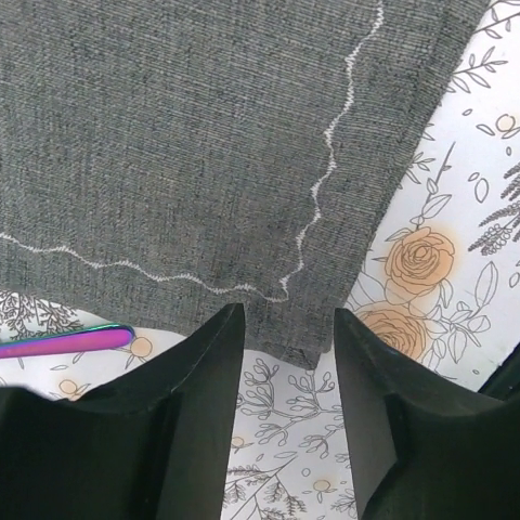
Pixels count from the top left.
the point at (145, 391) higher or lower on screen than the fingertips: Lower.
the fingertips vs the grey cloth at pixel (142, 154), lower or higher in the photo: Lower.
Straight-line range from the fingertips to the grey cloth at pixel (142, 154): 7.5 cm.
